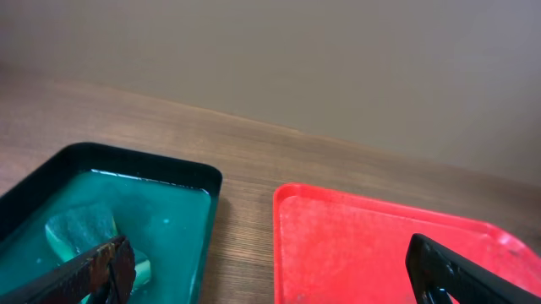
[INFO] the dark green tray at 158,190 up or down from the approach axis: down
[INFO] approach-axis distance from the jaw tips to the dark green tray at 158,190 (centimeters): 21.5
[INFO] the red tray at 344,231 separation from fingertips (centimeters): 29.7
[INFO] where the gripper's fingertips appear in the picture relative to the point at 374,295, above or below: above
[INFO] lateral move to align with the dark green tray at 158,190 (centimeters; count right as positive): -14.0
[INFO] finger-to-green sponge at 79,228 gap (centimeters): 22.2
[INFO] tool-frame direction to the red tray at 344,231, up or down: down
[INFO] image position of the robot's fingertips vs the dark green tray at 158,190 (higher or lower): lower
